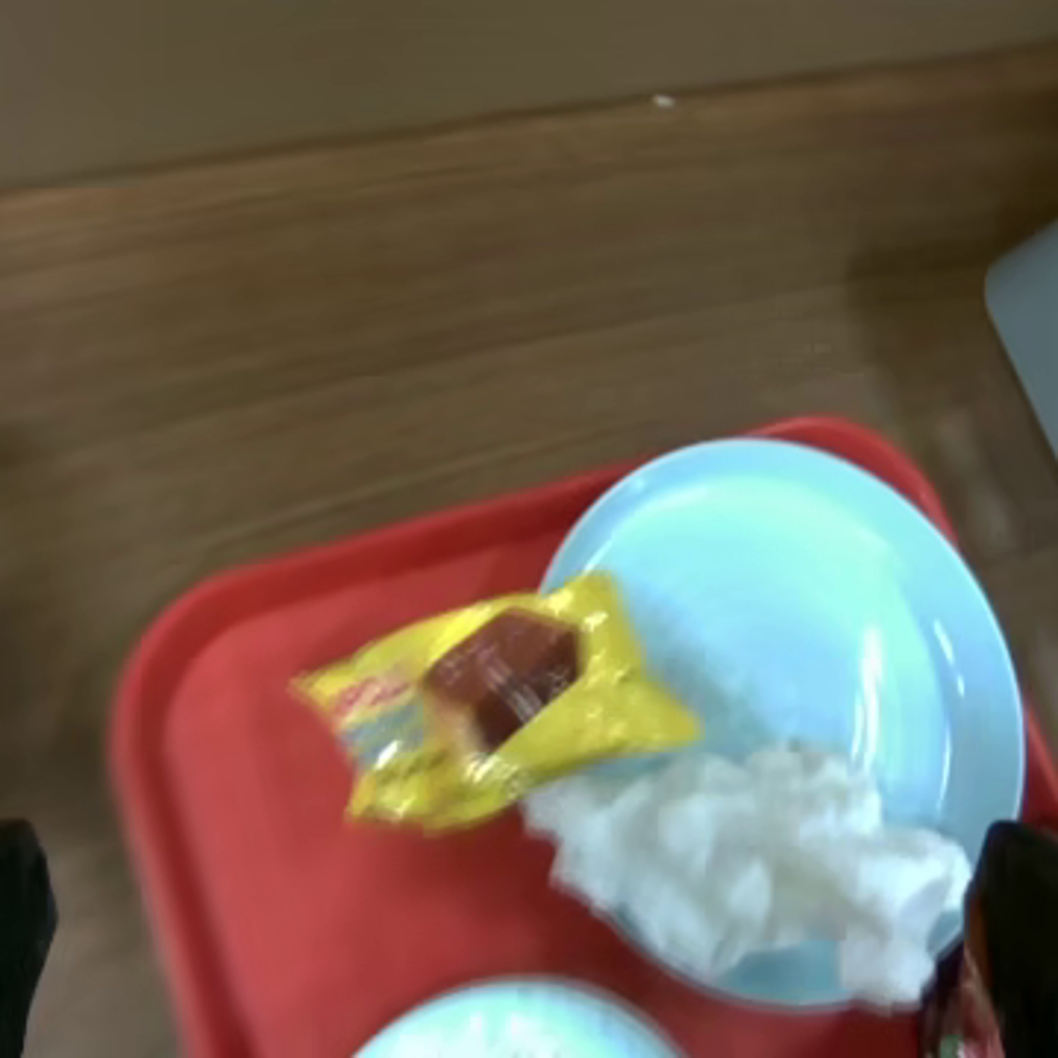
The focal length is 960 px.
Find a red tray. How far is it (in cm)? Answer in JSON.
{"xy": [324, 915], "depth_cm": 28.0}
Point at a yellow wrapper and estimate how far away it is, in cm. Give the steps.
Pixel: (501, 695)
Edge pixels: (462, 609), (529, 788)
Apparent size = √((529 - 462)² + (788 - 609)²) = 191 px
True size ≈ 4.9 cm
Distance from the camera = focal length · true size / apparent size = 960 · 4.9 / 191 = 24.6 cm
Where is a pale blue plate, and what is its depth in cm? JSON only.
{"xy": [806, 603], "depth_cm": 34.5}
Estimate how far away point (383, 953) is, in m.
0.281
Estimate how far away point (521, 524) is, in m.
0.324
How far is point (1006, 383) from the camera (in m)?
0.407
